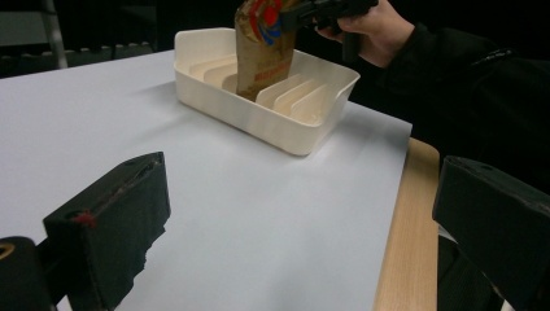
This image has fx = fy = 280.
far object the packet at pixel (263,48) vs the point at (507,277): the packet at pixel (263,48)
the point at (501,147) depth estimate: 35 cm
direct distance the packet at pixel (263,48)–the point at (314,165): 15 cm
closer: the point at (314,165) or the point at (121,237): the point at (121,237)
further back: the point at (199,103) or the point at (280,118): the point at (199,103)
